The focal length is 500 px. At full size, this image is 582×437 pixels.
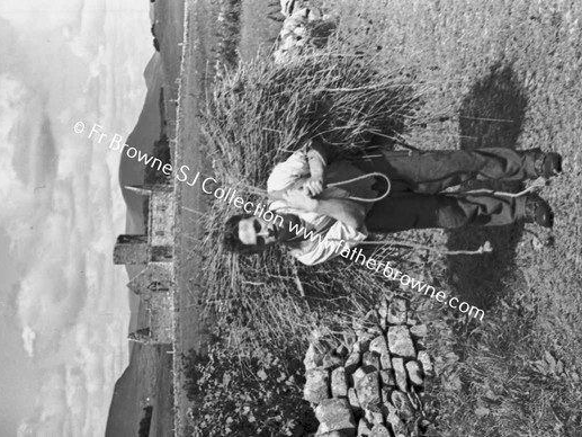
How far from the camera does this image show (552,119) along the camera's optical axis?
12.1 ft

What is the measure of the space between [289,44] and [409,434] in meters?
4.32

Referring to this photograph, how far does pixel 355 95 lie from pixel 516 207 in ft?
7.03

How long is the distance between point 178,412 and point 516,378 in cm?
352

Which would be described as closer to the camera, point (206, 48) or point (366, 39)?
point (366, 39)

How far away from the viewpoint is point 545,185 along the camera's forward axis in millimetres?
3674

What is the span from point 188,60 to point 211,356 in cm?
388

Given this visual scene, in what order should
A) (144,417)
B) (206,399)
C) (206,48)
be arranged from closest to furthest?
(206,399)
(206,48)
(144,417)

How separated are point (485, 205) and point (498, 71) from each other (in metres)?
1.49

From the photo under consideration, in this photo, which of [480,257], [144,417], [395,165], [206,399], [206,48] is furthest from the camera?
[144,417]

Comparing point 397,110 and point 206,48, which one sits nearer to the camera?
point 397,110

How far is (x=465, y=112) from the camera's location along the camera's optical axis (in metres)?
4.78

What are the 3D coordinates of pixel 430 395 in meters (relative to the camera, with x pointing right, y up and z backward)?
(1.20, -1.53, -4.34)

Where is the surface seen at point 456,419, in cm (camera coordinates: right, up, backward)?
(135, -164, -412)

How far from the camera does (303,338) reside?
504 centimetres

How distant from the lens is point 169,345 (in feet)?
23.5

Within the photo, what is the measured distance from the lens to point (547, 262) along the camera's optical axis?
145 inches

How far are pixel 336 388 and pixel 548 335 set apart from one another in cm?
196

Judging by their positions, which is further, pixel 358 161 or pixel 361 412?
pixel 361 412

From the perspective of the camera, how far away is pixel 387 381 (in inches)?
178

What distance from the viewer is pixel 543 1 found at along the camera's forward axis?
3.77m

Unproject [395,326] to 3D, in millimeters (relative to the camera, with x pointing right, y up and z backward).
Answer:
(1000, -1028, -4804)

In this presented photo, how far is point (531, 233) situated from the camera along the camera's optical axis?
383cm
